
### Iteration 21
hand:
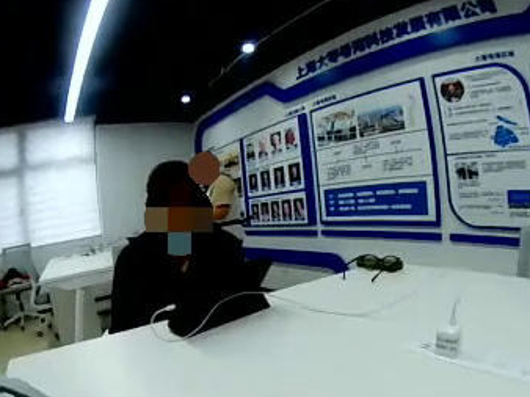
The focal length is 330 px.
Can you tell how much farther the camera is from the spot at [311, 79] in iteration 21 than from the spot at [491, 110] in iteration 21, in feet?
4.2


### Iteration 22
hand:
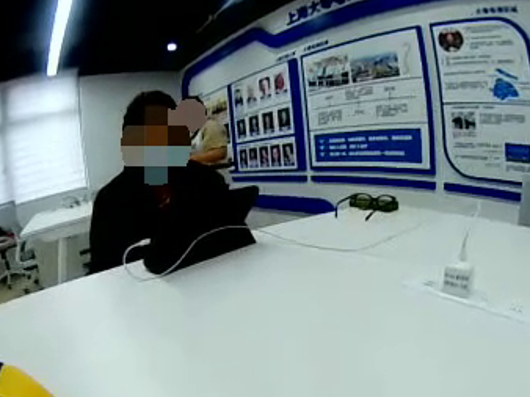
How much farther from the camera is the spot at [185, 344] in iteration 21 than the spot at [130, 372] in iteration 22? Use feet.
0.9

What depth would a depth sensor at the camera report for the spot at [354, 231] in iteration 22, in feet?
2.4


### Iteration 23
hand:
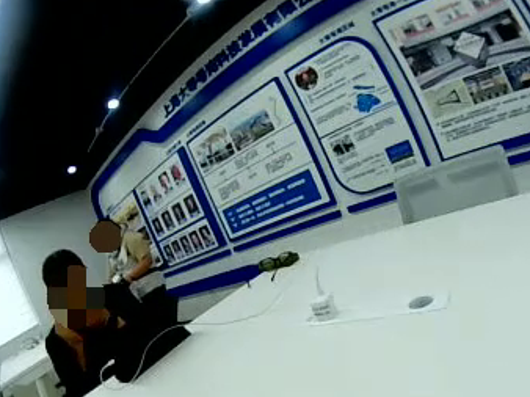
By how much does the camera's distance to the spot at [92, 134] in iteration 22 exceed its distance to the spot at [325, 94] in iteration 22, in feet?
4.4

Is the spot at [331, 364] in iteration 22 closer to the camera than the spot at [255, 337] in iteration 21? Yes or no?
Yes.

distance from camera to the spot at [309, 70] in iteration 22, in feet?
9.2

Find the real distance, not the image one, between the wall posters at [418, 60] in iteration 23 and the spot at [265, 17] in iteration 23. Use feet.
3.9

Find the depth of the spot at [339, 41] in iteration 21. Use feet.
8.8

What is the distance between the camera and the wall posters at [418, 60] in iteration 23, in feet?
6.0

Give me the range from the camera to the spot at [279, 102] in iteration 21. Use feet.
11.1

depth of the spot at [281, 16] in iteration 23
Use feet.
7.5

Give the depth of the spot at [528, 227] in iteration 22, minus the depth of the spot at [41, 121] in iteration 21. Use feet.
-10.0

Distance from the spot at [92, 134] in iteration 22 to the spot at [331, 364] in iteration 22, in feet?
15.1

